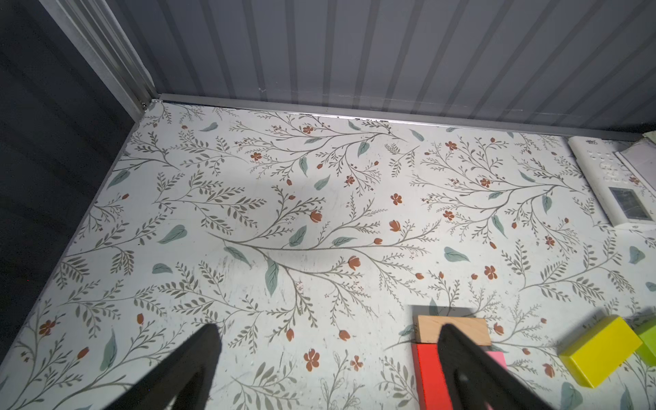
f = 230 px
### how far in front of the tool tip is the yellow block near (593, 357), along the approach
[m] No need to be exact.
0.08 meters more.

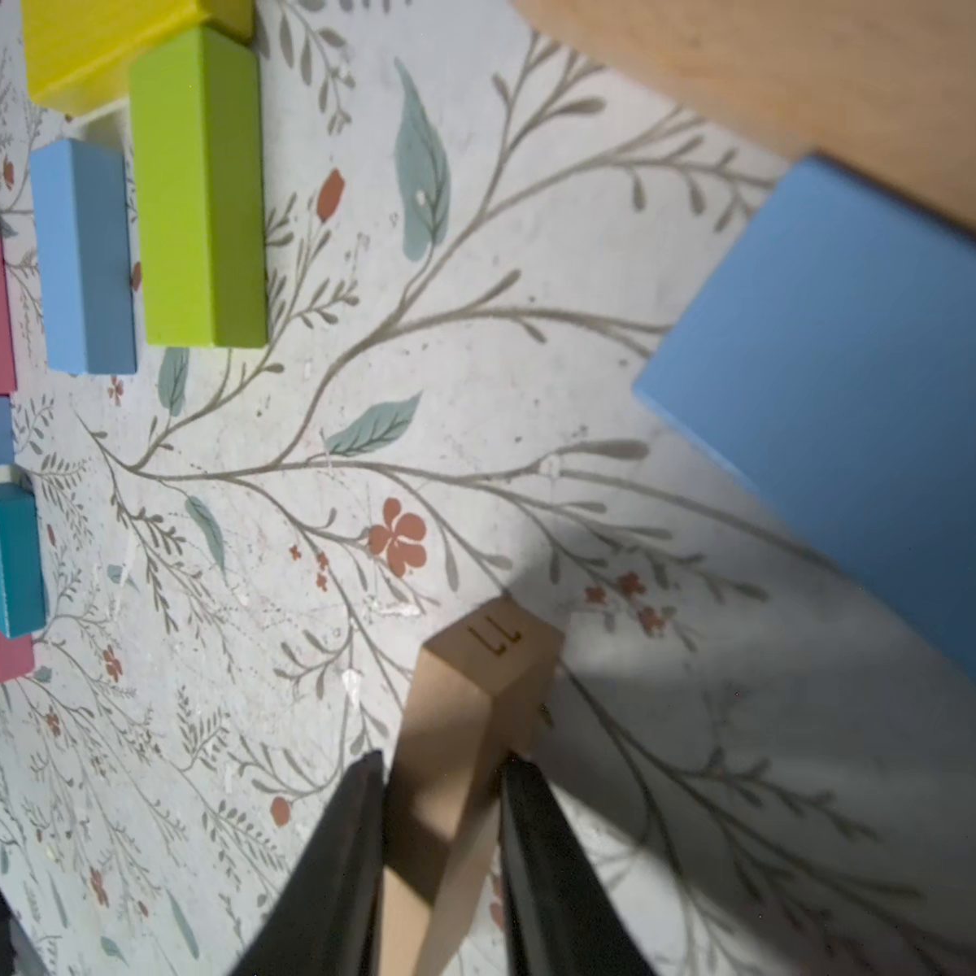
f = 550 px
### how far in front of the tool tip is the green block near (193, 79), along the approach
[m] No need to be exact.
0.07 meters more.

